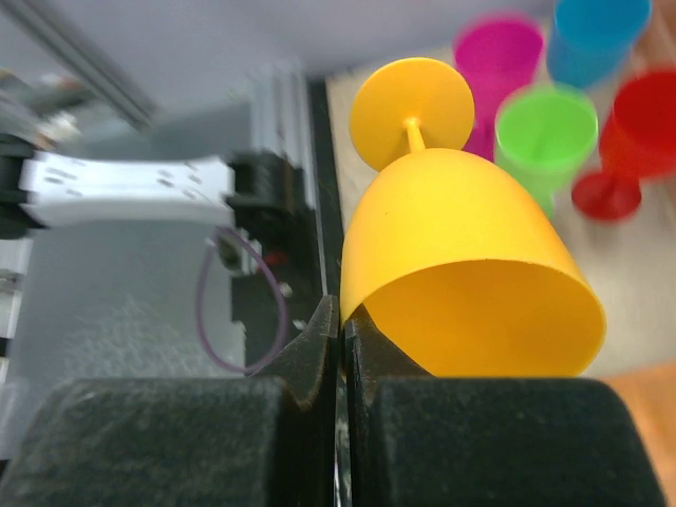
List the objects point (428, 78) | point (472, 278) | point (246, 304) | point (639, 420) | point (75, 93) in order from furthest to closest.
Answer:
point (75, 93), point (246, 304), point (639, 420), point (428, 78), point (472, 278)

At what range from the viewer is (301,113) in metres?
0.636

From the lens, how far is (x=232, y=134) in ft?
2.177

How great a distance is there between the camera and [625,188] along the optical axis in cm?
47.9

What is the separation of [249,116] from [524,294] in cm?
60.5

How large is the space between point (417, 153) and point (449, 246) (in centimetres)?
6.3

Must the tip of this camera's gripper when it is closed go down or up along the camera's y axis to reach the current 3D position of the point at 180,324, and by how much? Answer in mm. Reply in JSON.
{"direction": "down", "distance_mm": 75}

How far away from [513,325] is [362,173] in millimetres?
449

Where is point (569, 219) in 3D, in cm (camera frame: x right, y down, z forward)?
(26.7, -4.8, 48.9)

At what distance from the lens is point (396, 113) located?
0.239 metres

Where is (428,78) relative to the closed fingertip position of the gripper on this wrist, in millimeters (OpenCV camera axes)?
(47, -115, 77)

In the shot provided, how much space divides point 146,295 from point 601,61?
2.032 ft

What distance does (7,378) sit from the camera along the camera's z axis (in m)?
0.615

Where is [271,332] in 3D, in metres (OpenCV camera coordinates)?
(-0.093, 0.093, 0.530)

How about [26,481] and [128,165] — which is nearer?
[26,481]

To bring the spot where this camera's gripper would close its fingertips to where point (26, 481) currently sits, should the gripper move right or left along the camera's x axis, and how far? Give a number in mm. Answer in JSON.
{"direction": "left", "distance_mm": 22}

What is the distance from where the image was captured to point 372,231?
0.132 metres

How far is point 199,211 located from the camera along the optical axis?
17.23 inches

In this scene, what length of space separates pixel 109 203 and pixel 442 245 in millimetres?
402

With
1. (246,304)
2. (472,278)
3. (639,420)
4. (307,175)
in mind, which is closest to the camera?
(472,278)

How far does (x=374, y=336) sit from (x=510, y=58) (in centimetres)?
43.8

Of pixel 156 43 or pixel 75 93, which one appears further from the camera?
pixel 75 93

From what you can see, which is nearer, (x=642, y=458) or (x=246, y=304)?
(x=642, y=458)

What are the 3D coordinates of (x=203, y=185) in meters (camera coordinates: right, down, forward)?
(-0.148, -0.077, 0.431)

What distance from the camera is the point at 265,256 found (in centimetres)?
56.3

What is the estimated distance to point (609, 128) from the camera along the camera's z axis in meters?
0.351

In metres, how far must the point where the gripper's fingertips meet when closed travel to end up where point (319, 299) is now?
0.391
